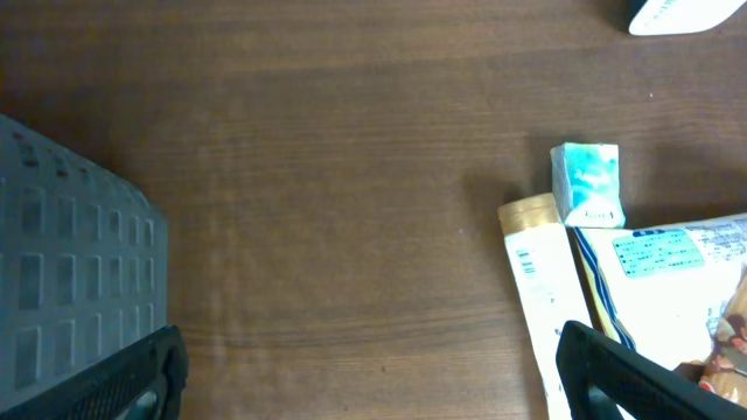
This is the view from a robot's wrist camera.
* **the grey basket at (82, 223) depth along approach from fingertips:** 13.1 cm
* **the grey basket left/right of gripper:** left
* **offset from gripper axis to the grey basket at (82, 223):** 17.8 cm left; 3.5 cm down
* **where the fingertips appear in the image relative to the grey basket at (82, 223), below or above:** below
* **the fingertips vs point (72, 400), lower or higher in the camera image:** higher
